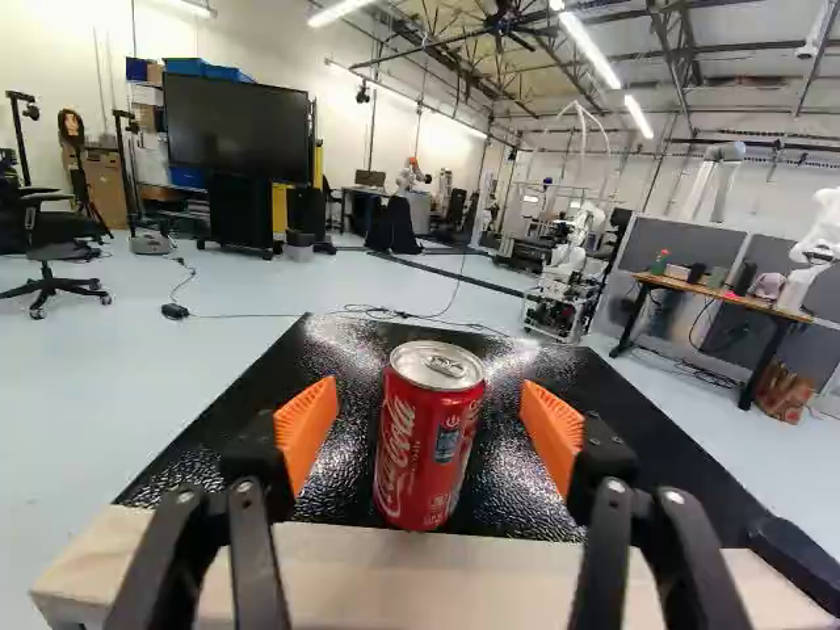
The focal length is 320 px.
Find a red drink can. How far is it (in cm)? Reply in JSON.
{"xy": [432, 440], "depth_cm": 16.2}
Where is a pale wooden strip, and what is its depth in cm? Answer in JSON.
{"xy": [433, 566], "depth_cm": 17.4}
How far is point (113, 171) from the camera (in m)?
3.905
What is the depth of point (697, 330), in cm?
272.6
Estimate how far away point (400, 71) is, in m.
5.851
